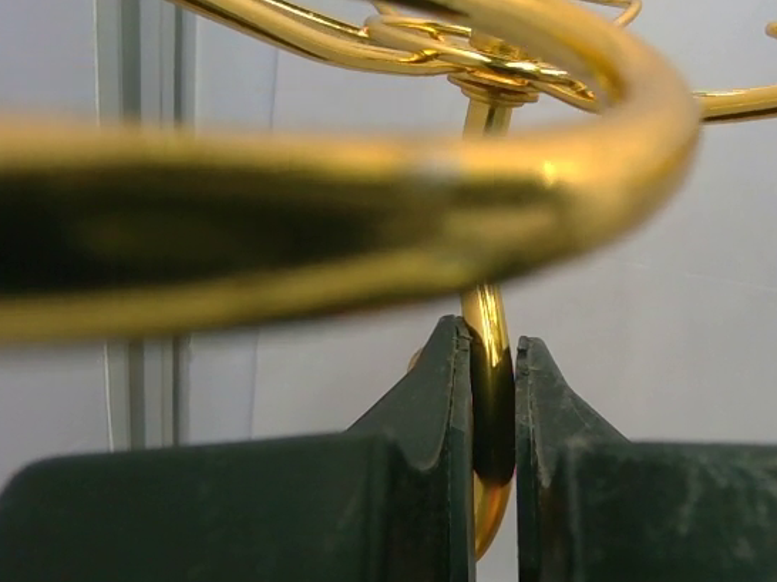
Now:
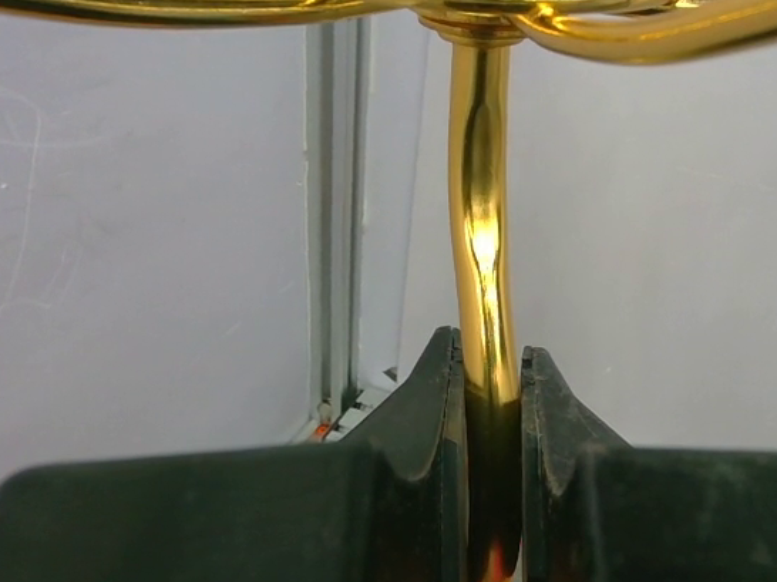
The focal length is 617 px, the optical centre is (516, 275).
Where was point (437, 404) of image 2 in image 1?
on the gripper
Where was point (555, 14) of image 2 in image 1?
moved
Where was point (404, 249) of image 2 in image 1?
[249, 378]
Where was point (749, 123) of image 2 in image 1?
[665, 204]
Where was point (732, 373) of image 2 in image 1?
hidden
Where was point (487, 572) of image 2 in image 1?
moved
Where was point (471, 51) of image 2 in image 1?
moved
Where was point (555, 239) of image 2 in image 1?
hidden
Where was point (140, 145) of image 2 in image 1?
out of view
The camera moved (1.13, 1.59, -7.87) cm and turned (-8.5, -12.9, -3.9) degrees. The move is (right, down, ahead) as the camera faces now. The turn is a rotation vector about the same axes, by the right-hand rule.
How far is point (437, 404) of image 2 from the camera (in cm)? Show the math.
In image 1: it moves with the camera, so can't triangulate
Depth ≈ 9.6 cm
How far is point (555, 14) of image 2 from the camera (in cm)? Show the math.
In image 1: it moved, so can't triangulate
Depth ≈ 8.4 cm
